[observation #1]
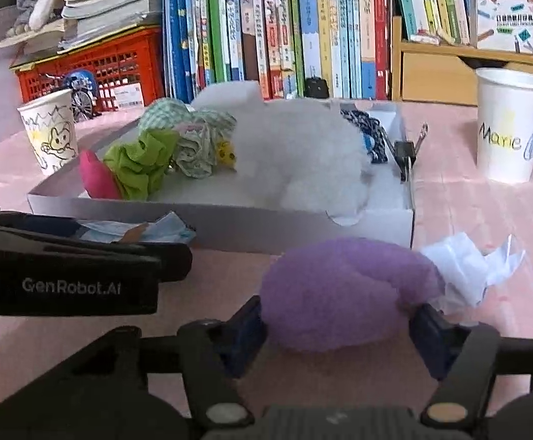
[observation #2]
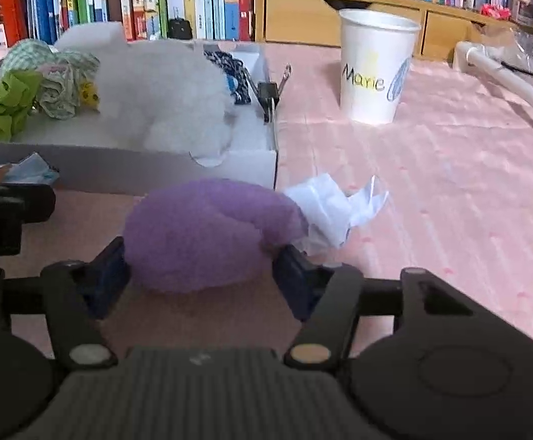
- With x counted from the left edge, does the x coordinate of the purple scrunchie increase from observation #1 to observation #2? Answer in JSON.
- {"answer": "no"}
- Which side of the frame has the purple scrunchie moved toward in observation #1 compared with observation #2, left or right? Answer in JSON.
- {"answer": "right"}
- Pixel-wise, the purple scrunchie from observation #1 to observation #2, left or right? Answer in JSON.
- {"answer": "left"}
